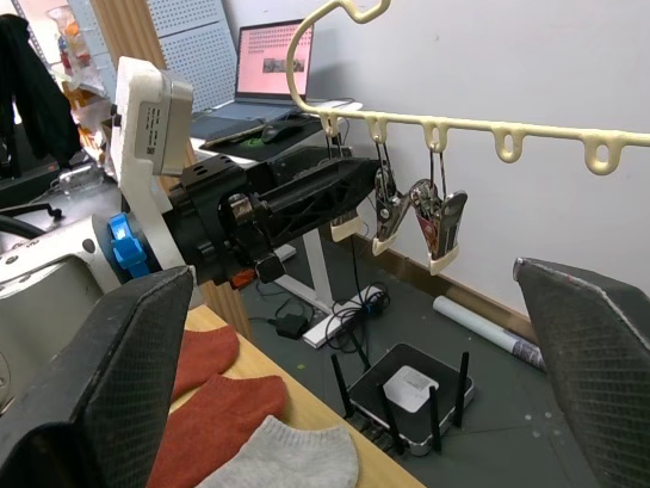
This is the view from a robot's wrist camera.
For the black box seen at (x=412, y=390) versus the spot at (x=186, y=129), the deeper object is the black box seen at (x=412, y=390).
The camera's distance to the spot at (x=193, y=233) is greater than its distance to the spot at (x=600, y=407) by 132 millimeters.
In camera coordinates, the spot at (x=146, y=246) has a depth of 209 millimeters.
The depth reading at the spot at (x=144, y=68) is 173 millimeters.
